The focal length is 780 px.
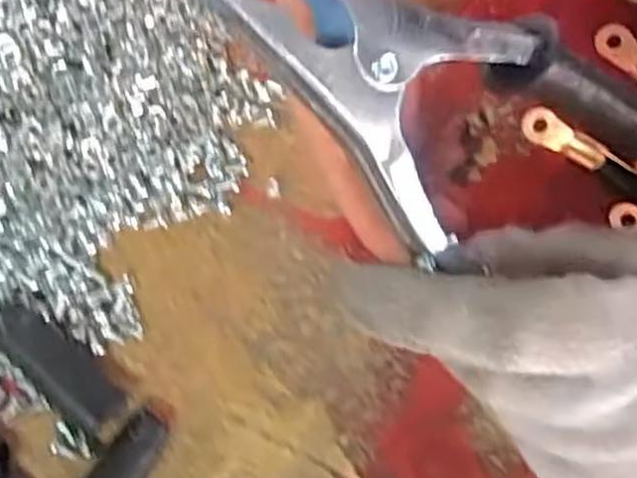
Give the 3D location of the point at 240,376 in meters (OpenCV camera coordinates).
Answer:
(-0.032, 0.056, 0.323)

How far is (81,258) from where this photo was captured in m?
0.316

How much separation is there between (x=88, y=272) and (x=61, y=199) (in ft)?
0.106

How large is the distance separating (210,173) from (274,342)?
75mm

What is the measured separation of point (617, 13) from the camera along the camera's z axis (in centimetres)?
34.6

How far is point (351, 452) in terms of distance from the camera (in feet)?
1.045

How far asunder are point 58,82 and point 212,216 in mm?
86

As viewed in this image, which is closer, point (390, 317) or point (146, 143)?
point (390, 317)

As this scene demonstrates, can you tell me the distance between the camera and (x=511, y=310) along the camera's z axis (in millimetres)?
192

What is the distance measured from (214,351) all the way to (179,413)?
0.093 feet

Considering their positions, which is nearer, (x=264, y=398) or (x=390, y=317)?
(x=390, y=317)

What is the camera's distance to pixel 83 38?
325mm

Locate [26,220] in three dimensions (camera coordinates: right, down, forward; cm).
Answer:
(-12.0, -0.8, 31.3)

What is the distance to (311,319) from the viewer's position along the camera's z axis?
0.325 m

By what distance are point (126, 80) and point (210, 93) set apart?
3.6 centimetres

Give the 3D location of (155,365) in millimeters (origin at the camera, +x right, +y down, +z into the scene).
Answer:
(-67, 51, 318)

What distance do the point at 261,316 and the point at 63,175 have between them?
10.0 centimetres

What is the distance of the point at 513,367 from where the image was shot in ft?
0.640

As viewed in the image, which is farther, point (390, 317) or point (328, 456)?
point (328, 456)

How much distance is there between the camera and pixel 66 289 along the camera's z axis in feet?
1.034

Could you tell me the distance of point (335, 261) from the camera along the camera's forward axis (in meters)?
0.334
